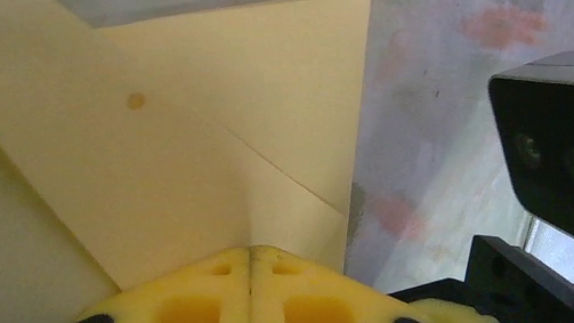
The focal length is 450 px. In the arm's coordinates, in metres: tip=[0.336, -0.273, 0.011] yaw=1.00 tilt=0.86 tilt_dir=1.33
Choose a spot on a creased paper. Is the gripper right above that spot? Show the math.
Creased paper: pixel (201, 123)
Going straight down, the gripper lands at: (250, 241)
Offset right in the picture ≈ -0.014 m
Offset up in the picture ≈ 0.029 m
Picture right, in the arm's axes = (cos(yaw), sin(yaw)) = (cos(1.00), sin(1.00)) = (0.540, 0.841)
Picture up, in the arm's axes = (-sin(yaw), cos(yaw)) = (-0.841, 0.540)
Move = offset right × picture right + offset up × picture up = -0.014 × (0.540, 0.841) + 0.029 × (-0.841, 0.540) = (-0.032, 0.004) m
Goal = tip + move = (0.336, -0.273) + (-0.032, 0.004) = (0.304, -0.269) m
Length of the move = √((-0.032)² + 0.004²) = 0.032 m
Lined up (within 0.02 m)? 0.032 ≥ 0.02, so no
